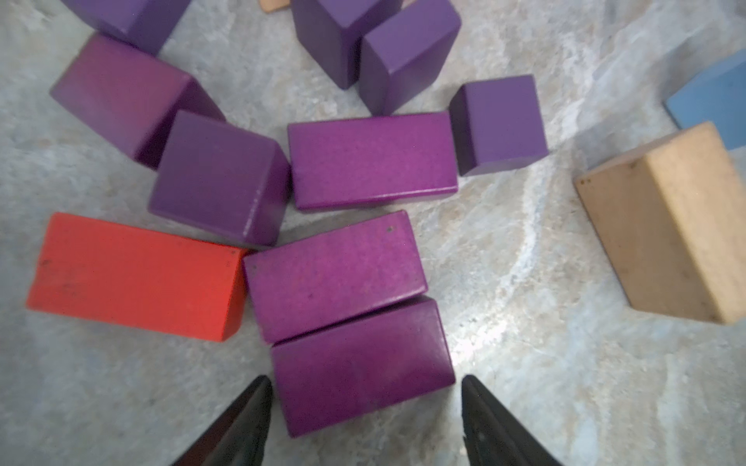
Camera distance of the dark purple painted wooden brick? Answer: 8.9 centimetres.
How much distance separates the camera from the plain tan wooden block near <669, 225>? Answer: 8.8 centimetres.
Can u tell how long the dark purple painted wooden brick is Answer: 5.9 centimetres.
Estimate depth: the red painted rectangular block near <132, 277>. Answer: 8.3 centimetres.
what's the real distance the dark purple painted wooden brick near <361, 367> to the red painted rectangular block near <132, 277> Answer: 7.9 centimetres.
